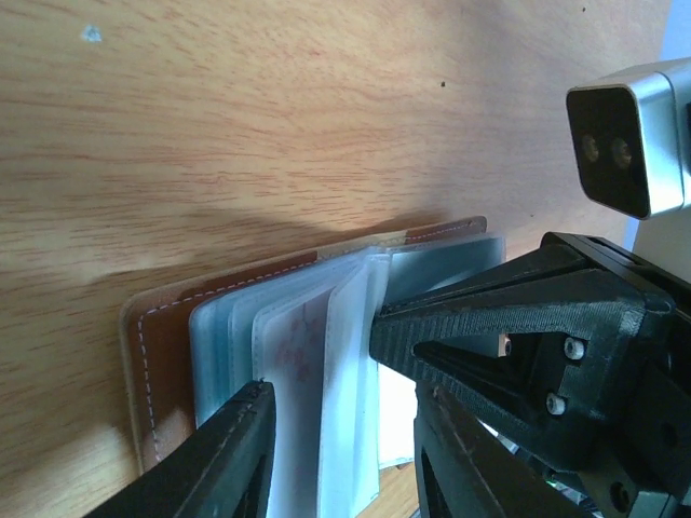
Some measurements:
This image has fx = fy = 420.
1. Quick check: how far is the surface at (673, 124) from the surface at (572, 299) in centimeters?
5.4 cm.
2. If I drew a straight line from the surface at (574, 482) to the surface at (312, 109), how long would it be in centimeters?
15.3 cm.
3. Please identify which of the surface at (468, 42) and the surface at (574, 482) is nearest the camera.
The surface at (574, 482).
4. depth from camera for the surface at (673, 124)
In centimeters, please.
11.3 cm.
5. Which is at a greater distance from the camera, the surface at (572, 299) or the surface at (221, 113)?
The surface at (572, 299).
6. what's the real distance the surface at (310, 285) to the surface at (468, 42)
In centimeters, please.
12.9 cm.
